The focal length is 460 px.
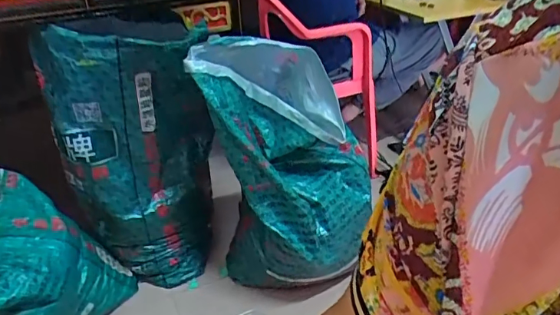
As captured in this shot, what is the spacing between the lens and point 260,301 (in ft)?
3.533

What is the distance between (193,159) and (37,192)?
334 millimetres

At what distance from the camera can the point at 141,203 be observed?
1022 mm

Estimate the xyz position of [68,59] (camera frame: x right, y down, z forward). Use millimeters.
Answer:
(-371, -172, 811)

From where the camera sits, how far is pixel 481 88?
204 millimetres

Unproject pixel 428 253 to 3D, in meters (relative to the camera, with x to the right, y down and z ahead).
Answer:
(0.075, 0.048, 0.233)

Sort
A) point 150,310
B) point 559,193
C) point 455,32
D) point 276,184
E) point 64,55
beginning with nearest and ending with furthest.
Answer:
point 559,193 < point 64,55 < point 276,184 < point 150,310 < point 455,32

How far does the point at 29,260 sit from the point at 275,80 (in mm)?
594

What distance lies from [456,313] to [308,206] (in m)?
0.695

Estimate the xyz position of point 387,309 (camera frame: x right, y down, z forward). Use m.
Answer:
(0.060, 0.085, 0.258)

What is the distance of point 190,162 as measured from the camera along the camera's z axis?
1085mm

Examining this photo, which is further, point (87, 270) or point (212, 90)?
point (87, 270)

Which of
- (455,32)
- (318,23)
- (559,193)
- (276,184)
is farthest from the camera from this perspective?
(455,32)

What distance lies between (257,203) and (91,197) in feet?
1.160

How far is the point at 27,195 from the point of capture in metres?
0.930

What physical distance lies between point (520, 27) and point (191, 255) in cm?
103.6

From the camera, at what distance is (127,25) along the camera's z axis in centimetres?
87.6

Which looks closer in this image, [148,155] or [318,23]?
[148,155]

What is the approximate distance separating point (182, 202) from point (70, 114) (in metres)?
0.324

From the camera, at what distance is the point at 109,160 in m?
0.949

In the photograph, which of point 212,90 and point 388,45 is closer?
point 212,90

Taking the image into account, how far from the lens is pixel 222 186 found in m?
1.361

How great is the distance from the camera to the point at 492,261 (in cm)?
20.2
